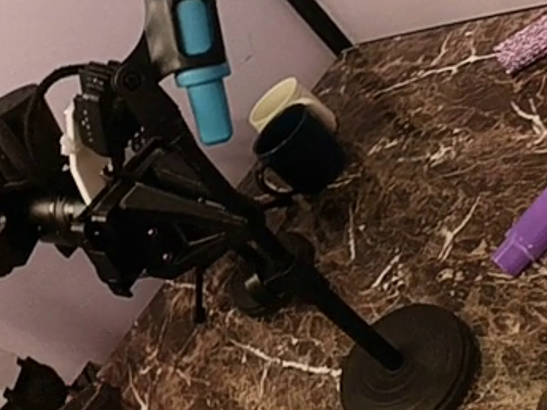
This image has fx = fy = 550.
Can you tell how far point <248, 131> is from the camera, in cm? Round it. About 94 cm.
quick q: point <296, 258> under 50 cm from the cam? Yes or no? Yes
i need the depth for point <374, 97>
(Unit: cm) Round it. It's about 74 cm away.
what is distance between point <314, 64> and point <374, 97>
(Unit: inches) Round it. Somewhere around 11 in.
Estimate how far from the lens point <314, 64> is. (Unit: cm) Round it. 99 cm from the camera.
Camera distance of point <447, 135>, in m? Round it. Roughly 0.56 m from the viewpoint.
